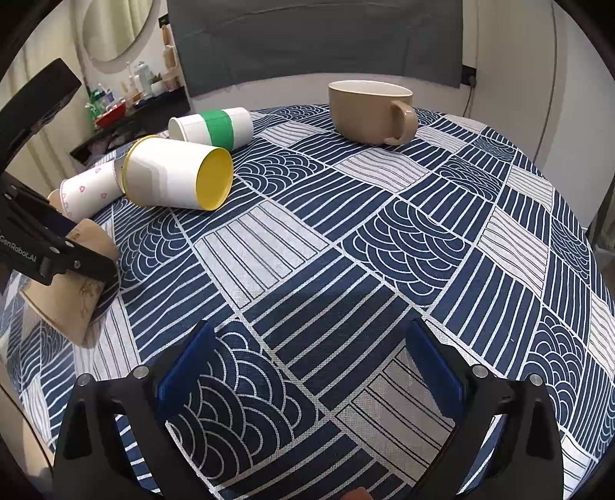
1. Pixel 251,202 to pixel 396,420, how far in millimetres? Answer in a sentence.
The distance is about 190 mm.
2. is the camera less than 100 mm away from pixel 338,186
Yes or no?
No.
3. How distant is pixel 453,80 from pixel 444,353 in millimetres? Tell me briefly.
Approximately 1054 mm.
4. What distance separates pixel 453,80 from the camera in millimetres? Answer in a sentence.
Pixel 453,80 sits about 607 mm away.
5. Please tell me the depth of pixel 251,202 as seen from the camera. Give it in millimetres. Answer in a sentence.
The depth is 198 mm.
